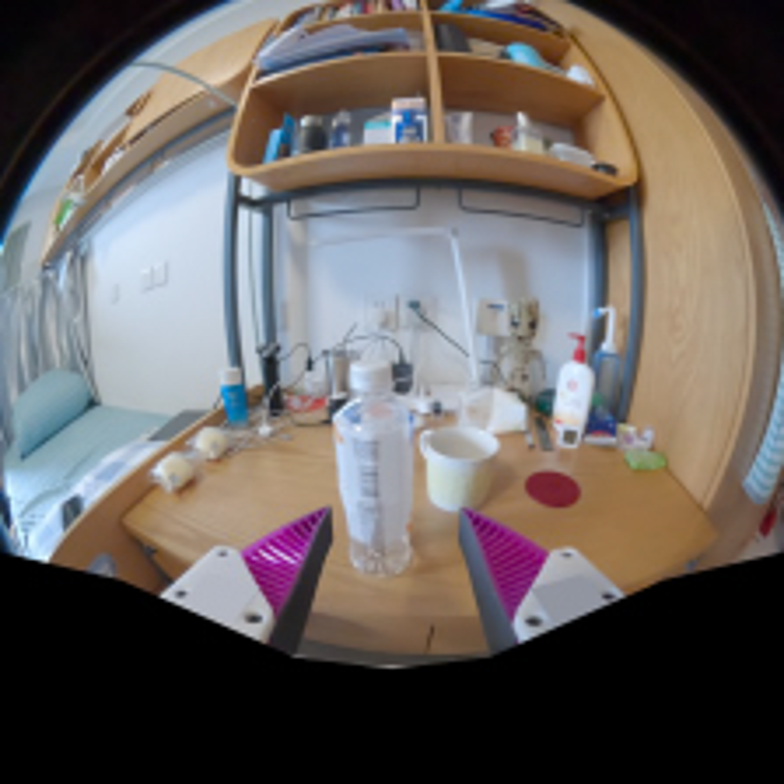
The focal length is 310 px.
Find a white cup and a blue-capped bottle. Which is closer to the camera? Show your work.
White cup: at (460, 467), depth ≈ 31.8 cm
Blue-capped bottle: at (236, 397), depth ≈ 52.6 cm
Compare the depths: 31.8 < 52.6
Closer to the camera: white cup
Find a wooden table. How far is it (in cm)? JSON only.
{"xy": [218, 512], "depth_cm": 33.2}
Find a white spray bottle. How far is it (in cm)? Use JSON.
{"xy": [572, 386], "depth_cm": 49.1}
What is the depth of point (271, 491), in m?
0.384
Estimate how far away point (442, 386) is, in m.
0.732
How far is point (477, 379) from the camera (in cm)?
66.6
